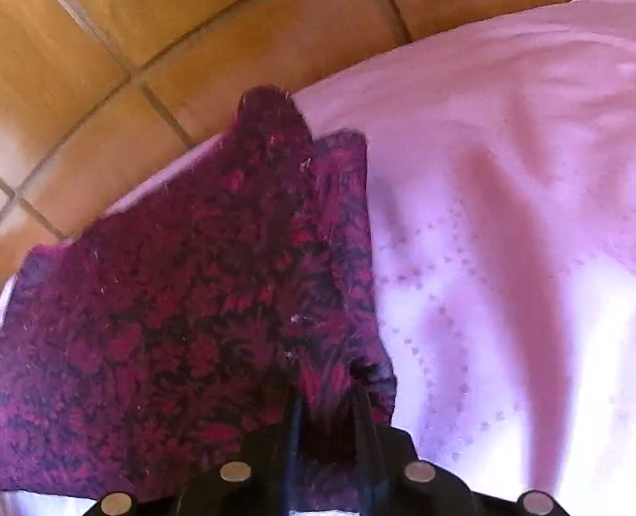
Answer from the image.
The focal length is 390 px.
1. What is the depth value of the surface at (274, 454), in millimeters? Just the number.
78
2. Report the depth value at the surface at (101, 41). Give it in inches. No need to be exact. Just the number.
18
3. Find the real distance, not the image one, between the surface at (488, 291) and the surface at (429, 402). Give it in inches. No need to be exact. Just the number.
2
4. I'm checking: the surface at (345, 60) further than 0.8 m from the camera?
no
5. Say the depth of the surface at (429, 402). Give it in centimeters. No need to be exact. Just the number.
14
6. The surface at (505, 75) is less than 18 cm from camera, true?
no
